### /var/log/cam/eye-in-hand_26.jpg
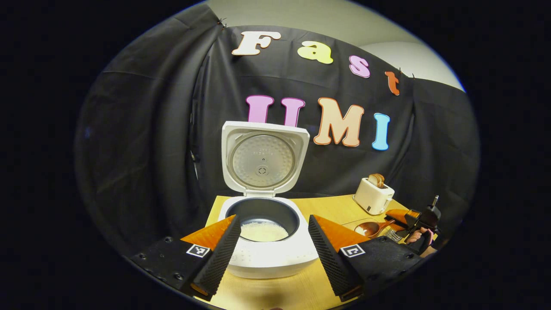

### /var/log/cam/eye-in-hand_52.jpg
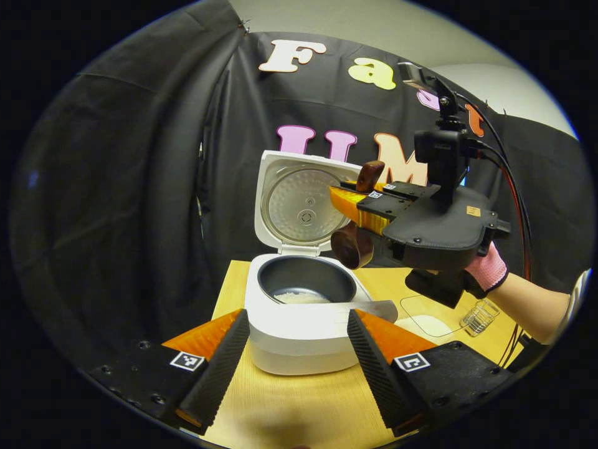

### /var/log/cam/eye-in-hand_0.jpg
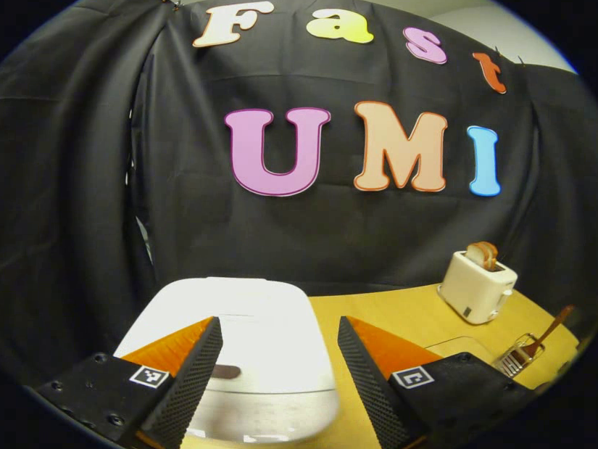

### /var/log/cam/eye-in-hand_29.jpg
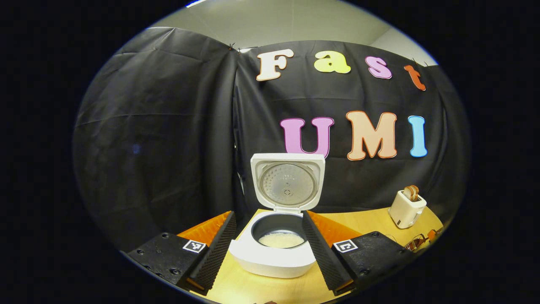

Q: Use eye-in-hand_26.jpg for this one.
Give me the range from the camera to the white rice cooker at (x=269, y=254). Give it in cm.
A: 19.5 centimeters.
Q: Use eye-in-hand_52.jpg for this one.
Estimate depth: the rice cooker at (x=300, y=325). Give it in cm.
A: 23.1 centimeters.
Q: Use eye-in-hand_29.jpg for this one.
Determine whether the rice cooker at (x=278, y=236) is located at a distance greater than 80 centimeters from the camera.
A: No.
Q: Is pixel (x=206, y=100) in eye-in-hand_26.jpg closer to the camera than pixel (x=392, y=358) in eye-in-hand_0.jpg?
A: No.
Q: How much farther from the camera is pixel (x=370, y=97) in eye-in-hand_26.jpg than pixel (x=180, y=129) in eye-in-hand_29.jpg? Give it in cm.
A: 15.4 centimeters.
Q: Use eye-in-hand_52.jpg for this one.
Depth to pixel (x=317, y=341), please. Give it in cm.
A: 21.0 centimeters.
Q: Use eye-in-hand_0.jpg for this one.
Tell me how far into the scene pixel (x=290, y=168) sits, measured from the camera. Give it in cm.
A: 60.8 centimeters.
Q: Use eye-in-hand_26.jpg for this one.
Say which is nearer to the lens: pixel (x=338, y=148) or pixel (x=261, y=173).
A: Pixel (x=261, y=173).
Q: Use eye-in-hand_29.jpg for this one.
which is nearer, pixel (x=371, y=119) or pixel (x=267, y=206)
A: Pixel (x=267, y=206).
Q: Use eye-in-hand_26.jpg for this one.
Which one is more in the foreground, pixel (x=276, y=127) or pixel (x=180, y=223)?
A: Pixel (x=276, y=127).
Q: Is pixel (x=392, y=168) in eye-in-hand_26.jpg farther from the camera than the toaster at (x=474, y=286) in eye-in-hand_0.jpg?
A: Yes.
